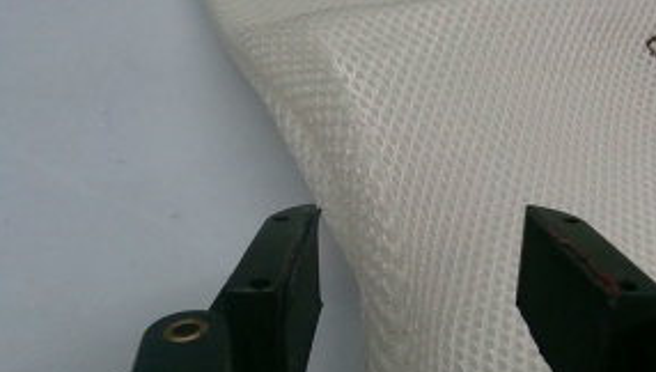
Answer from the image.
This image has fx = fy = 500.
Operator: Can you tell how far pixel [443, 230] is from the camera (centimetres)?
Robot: 15.0 cm.
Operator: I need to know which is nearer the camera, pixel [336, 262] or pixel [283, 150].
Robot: Pixel [336, 262].
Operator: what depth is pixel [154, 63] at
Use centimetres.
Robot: 21.0 cm.
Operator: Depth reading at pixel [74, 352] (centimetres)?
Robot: 14.0 cm.
